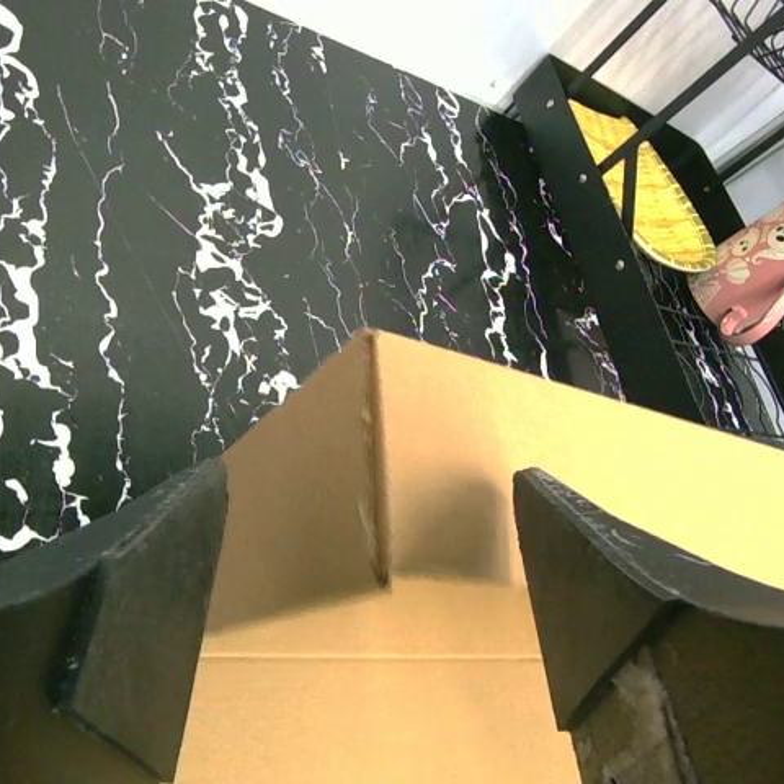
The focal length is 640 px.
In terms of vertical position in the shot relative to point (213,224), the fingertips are further down.
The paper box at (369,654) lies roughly 198 millimeters from the fingertips.
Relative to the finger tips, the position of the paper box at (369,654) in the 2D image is lower.
